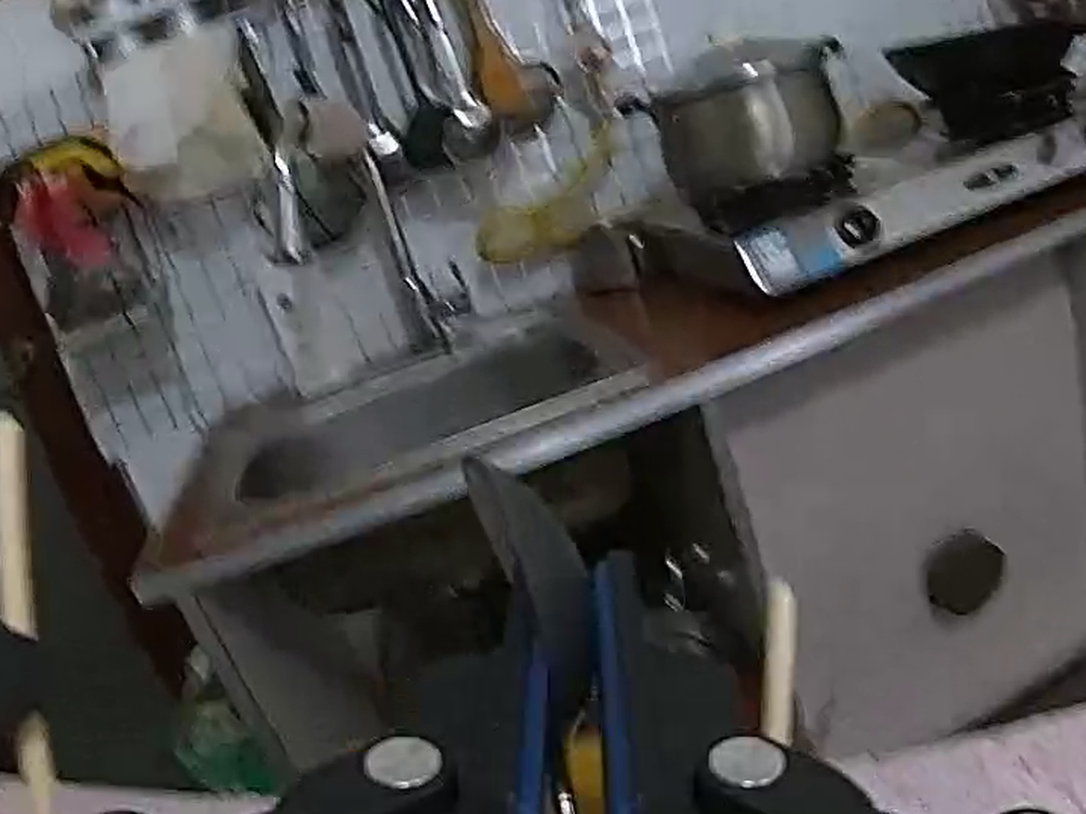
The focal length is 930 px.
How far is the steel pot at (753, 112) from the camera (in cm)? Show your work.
True span ~ 18.3 cm
Edge pixels: (721, 44), (763, 184)
Span in pixels = sqrt((763 - 721)**2 + (184 - 44)**2) = 146 px
Depth = focal length * true span / span in pixels = 930 * 18.3 / 146 = 116.6 cm
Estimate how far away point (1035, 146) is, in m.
1.07
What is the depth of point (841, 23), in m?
1.52
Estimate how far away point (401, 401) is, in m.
1.18
